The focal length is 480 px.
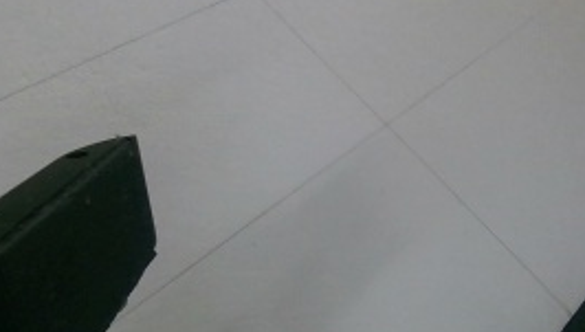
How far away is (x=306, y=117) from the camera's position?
201mm

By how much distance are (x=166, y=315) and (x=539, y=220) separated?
0.151 m

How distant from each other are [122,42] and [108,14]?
0.054ft

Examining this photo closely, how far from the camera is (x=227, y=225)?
17.4 centimetres

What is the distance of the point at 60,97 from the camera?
0.628 ft

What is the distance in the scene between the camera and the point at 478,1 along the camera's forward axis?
25.0cm

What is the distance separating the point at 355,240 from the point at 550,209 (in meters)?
0.090

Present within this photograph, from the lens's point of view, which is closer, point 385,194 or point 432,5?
point 385,194

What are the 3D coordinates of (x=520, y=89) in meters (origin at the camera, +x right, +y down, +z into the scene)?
(0.111, -0.038, 0.224)

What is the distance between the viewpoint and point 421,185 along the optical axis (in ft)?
0.628

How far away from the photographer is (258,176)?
0.185m

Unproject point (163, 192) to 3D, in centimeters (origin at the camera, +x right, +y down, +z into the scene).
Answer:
(-4.5, 1.0, 17.8)

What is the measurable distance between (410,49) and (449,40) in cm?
2.3

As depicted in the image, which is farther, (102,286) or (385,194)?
(385,194)

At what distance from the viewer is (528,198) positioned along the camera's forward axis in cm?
19.5

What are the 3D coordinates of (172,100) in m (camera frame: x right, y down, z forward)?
(-0.046, -0.026, 0.198)

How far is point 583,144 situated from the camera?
21.3 centimetres

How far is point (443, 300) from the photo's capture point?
169 mm

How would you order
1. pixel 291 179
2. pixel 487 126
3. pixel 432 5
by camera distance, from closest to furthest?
pixel 291 179, pixel 487 126, pixel 432 5

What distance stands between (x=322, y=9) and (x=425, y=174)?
9.5 cm

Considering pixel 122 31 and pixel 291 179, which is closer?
pixel 291 179

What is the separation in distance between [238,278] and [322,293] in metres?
0.029

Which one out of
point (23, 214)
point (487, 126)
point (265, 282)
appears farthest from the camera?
point (487, 126)
